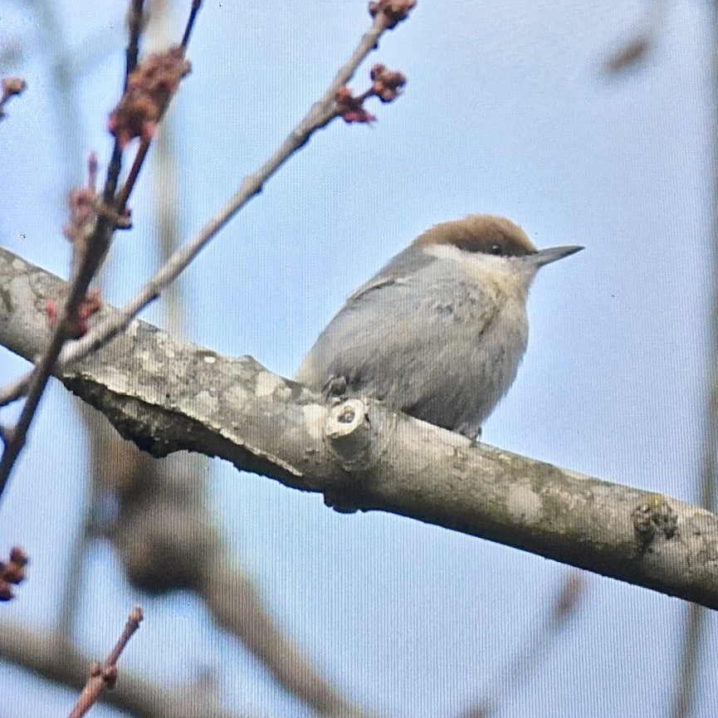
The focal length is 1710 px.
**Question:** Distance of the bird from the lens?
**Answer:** 44.4 cm

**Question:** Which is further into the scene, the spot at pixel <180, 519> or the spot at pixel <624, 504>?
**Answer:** the spot at pixel <180, 519>

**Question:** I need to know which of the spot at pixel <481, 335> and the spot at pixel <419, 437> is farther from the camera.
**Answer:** the spot at pixel <481, 335>

